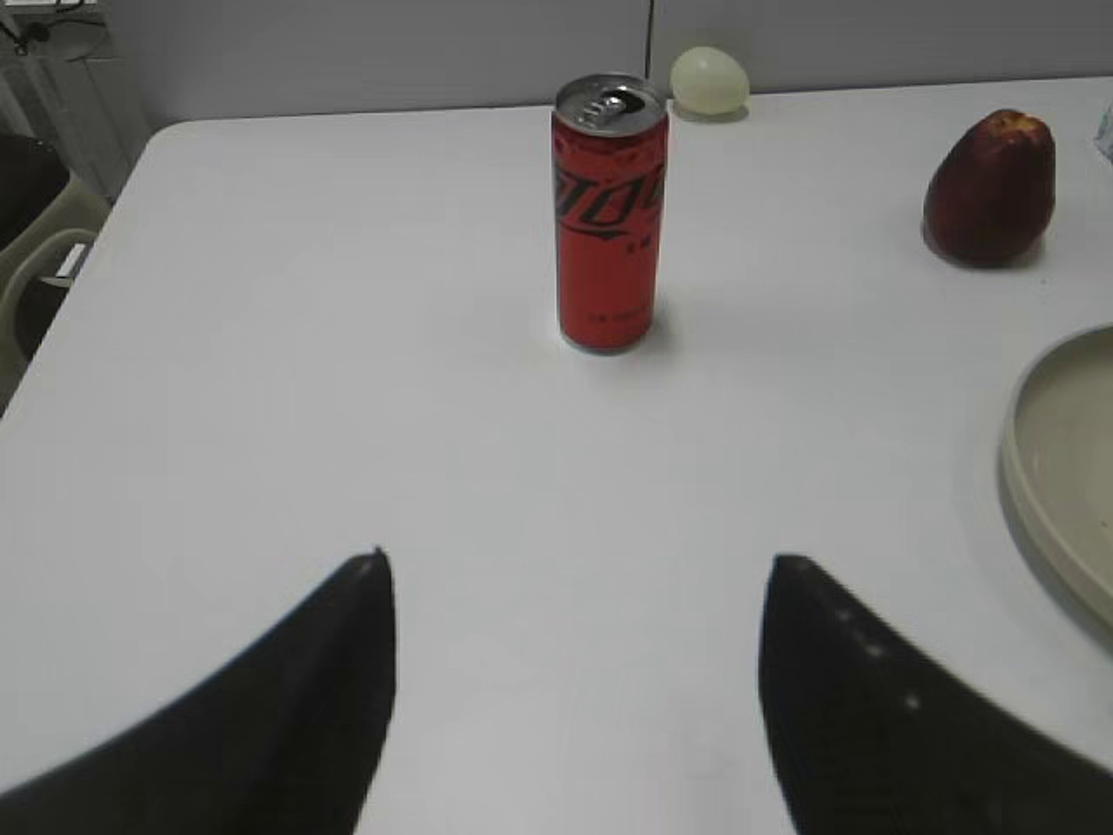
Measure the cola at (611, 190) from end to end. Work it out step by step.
Physical size ~ 14.5 cm
Edge pixels: (611, 73), (611, 354)
Apparent size = 354 - 73 = 281 px
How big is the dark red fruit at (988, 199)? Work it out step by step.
Physical size ~ 8.9 cm
Edge pixels: (988, 115), (988, 268)
Apparent size = 268 - 115 = 153 px
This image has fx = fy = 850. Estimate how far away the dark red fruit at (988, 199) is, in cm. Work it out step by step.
Distance = focal length * physical size / apparent size = 850 * 8.9 / 153 = 49.4 cm
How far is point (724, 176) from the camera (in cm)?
59.0
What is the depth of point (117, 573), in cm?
37.6
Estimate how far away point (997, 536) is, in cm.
38.7
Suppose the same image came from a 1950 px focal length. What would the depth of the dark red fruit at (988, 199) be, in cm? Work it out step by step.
Distance = focal length * physical size / apparent size = 1950 * 8.9 / 153 = 113.4 cm
